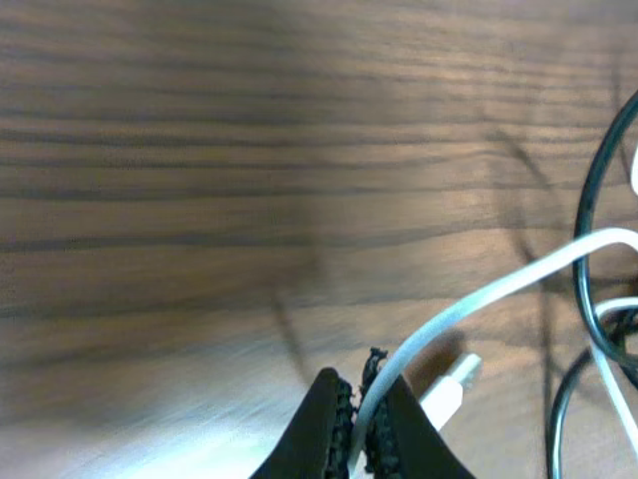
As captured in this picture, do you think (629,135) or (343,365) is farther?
(629,135)

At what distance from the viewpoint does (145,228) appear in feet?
0.381

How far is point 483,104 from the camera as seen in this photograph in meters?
0.151

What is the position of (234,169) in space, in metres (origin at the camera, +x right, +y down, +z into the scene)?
(-0.023, -0.019, 0.123)

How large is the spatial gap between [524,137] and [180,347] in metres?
0.138

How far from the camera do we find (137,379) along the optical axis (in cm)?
11.5

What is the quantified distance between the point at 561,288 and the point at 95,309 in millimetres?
159

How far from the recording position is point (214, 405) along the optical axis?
12.1 cm

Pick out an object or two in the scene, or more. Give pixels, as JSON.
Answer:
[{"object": "white cable", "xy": [531, 278]}]

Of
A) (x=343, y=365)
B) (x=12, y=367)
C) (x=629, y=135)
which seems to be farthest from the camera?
(x=629, y=135)

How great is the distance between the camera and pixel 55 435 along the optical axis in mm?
109

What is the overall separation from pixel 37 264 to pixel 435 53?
132 mm

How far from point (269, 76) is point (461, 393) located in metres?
0.116

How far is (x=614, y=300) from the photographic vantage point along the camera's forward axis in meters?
0.170

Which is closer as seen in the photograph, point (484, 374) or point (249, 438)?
point (249, 438)

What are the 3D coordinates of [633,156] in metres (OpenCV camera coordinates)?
(0.138, -0.037, 0.176)

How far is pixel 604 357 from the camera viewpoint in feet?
0.552

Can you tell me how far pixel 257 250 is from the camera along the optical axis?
125mm
